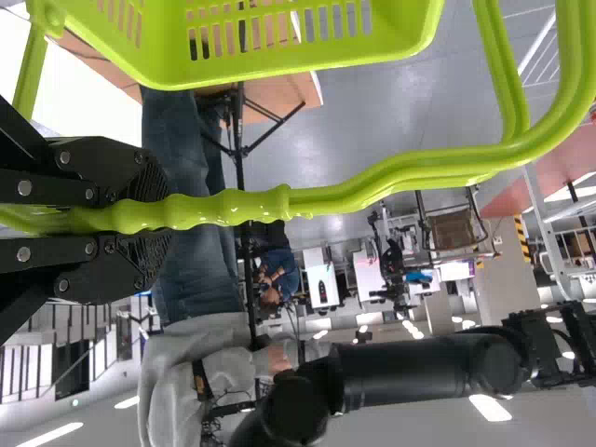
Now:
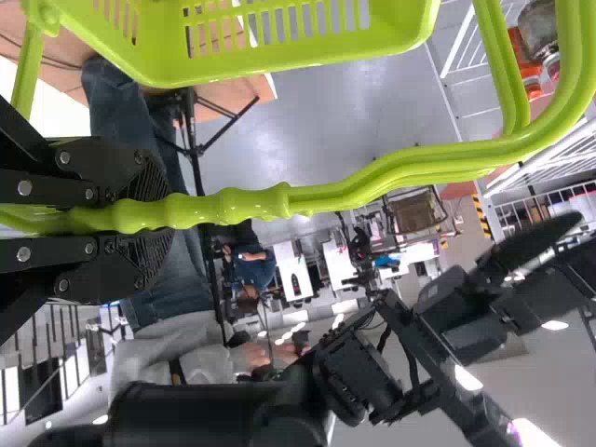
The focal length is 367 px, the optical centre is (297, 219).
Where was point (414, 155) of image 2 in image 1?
moved
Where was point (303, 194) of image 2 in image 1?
moved
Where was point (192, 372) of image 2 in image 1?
[214, 375]
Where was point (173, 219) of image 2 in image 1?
moved
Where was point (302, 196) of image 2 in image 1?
moved
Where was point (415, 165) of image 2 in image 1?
moved
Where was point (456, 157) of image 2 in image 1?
moved
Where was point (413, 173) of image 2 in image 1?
moved
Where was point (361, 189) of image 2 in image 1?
moved
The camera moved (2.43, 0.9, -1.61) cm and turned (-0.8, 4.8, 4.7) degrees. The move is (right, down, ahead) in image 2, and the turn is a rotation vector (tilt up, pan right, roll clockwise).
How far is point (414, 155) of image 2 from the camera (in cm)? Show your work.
Same point in image 1: it moved, so can't triangulate
Depth by eye ~ 14.7 cm
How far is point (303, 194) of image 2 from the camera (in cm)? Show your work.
Same point in image 1: it moved, so can't triangulate
Depth by eye ~ 14.5 cm
